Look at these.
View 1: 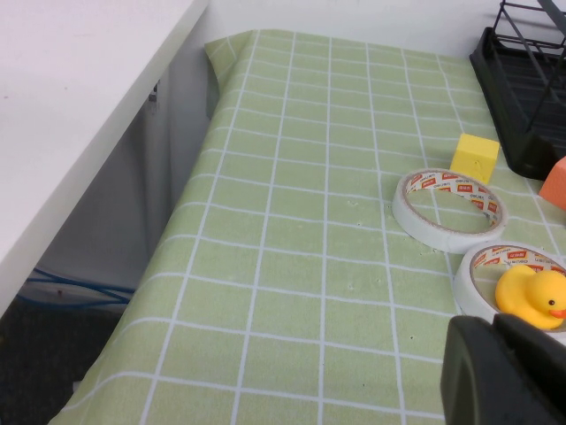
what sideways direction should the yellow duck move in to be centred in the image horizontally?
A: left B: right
A
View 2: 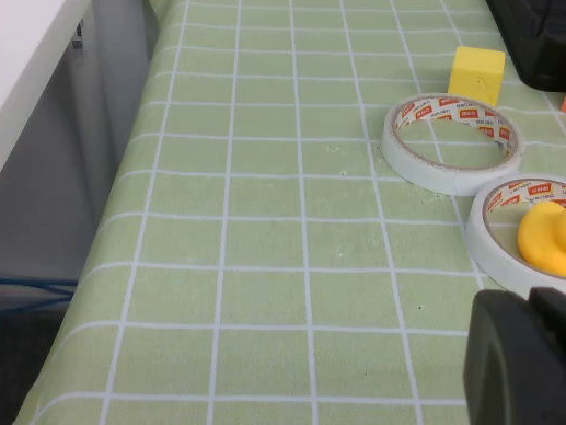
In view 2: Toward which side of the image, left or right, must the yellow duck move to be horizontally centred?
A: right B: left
B
